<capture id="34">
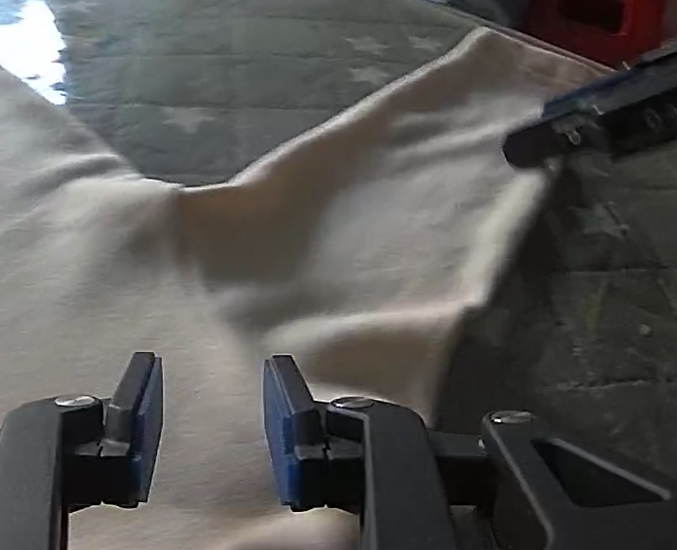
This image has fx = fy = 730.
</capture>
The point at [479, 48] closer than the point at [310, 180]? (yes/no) No.
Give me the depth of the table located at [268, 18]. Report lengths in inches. 15.9
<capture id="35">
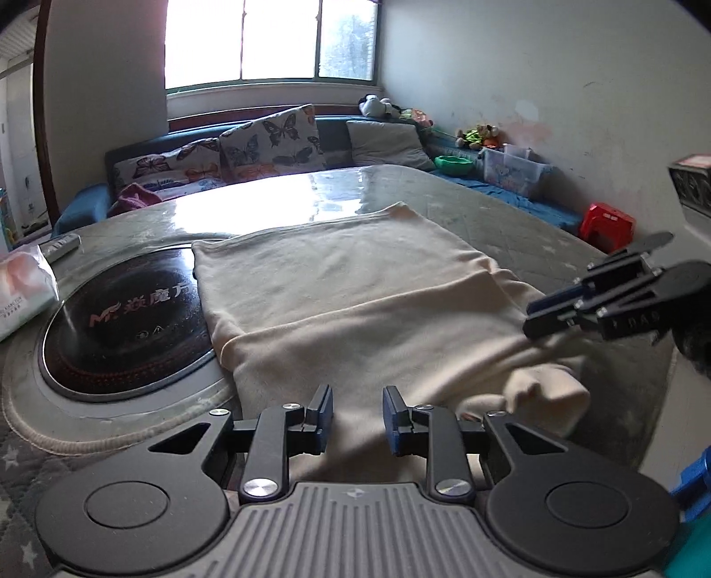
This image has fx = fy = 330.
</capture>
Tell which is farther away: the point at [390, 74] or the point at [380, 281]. point at [390, 74]
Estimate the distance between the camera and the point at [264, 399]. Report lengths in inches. 6.6
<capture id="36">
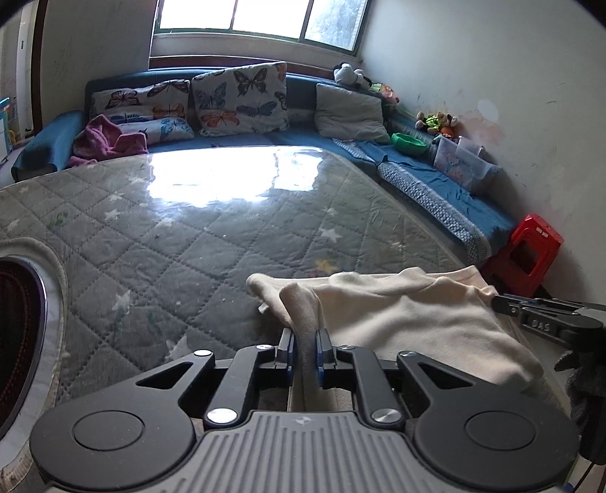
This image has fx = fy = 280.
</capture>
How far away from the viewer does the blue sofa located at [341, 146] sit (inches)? 64.3
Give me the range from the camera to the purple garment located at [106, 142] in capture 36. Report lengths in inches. 37.2
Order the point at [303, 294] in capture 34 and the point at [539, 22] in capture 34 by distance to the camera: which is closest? point at [303, 294] in capture 34
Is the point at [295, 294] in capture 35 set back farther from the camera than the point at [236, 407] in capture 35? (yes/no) Yes.
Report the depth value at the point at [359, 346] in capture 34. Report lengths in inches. 7.9
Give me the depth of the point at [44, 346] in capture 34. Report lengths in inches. 7.6
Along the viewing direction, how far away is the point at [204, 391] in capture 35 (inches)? 7.4
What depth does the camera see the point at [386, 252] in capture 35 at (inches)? 13.4
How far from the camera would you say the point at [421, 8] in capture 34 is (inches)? 17.3
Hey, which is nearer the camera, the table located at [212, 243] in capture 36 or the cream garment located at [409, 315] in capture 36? cream garment
